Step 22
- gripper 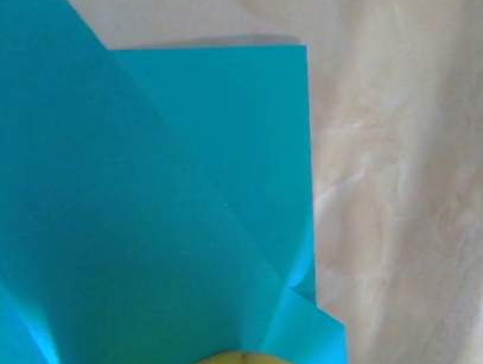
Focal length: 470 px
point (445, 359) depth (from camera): 16.9 cm
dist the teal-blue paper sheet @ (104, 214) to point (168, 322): 2.2 cm
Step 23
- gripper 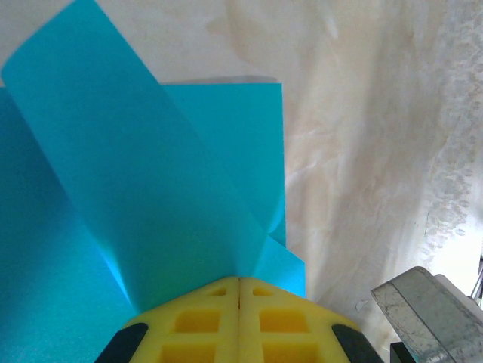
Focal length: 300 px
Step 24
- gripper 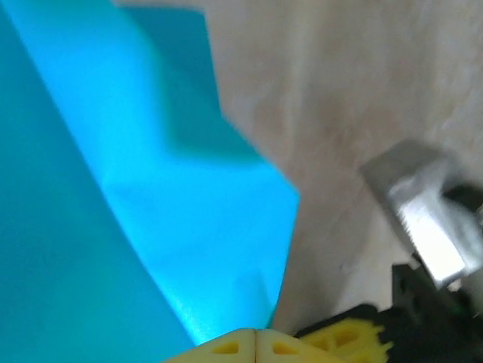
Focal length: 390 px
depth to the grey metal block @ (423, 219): 11.7 cm
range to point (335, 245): 19.7 cm
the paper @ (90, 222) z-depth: 11.6 cm
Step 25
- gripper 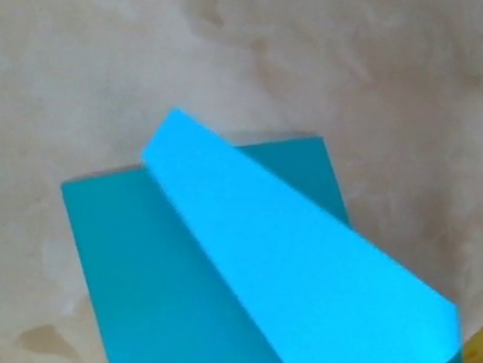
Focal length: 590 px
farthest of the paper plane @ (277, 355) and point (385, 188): Point (385, 188)
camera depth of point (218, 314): 17.6 cm
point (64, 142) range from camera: 17.0 cm
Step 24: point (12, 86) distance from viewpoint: 10.4 cm
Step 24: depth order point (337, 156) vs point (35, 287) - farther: Point (337, 156)
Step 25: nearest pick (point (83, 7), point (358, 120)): Point (83, 7)
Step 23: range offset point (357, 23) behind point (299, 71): 2.2 cm
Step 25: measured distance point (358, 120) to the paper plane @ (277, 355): 10.4 cm
